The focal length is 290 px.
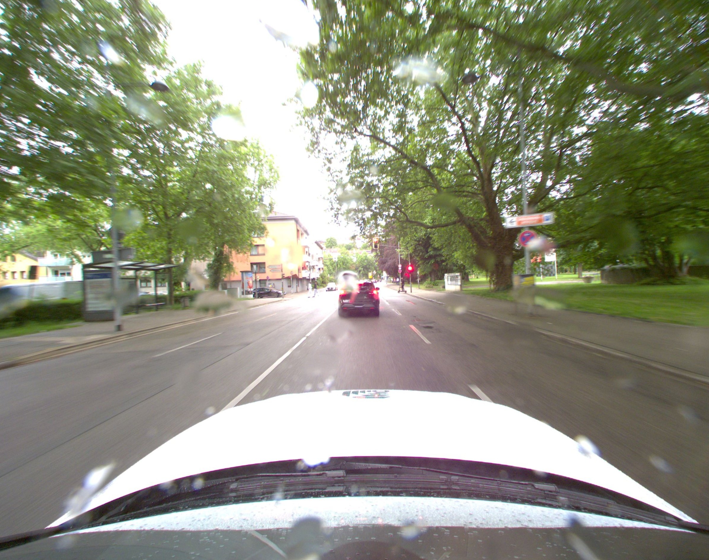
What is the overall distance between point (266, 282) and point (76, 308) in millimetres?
31077

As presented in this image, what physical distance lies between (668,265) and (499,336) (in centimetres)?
2780

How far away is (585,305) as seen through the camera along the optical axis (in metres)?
10.9

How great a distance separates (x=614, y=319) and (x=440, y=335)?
557 centimetres

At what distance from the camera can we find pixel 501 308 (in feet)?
42.5

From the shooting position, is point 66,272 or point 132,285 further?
point 66,272

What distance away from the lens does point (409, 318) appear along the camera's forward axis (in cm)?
1154

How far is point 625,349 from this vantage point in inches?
216

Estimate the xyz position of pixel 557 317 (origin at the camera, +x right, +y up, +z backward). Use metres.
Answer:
(6.83, -1.25, -9.53)

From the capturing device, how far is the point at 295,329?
31.7ft

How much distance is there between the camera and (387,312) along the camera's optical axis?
1424 cm

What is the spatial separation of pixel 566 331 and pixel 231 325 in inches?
447

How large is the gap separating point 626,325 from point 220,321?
14598 mm

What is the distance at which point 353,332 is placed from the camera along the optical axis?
8.66 metres

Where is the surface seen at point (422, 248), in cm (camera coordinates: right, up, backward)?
(1065, 480, -4434)

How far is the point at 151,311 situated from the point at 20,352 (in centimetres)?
1127

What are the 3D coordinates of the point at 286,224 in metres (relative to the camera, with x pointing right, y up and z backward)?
(-10.57, 8.59, -45.68)

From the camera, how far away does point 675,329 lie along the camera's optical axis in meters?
6.75

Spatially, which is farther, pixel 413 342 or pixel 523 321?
pixel 523 321

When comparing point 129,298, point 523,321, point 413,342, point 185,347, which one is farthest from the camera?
point 129,298

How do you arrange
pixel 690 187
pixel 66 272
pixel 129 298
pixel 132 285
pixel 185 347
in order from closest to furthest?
1. pixel 185 347
2. pixel 690 187
3. pixel 132 285
4. pixel 129 298
5. pixel 66 272

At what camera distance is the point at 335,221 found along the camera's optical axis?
21.6m

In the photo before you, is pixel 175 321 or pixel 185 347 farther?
pixel 175 321
